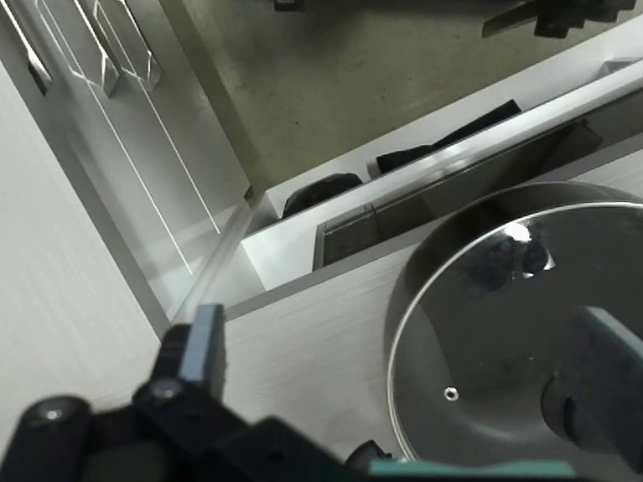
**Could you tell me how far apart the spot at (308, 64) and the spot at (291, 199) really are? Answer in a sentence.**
As the crow flies, the spot at (308, 64) to the spot at (291, 199) is 11.5 inches.

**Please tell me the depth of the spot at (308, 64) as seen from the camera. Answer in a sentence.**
The spot at (308, 64) has a depth from the camera of 53.1 inches.

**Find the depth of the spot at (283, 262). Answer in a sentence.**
The camera depth at the spot at (283, 262) is 38.4 inches.

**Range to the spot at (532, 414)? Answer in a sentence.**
From the viewpoint of this photo, the spot at (532, 414) is 19.9 inches away.

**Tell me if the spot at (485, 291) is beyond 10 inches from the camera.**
yes

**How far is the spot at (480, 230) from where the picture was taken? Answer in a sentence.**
The camera is separated from the spot at (480, 230) by 16.1 inches.

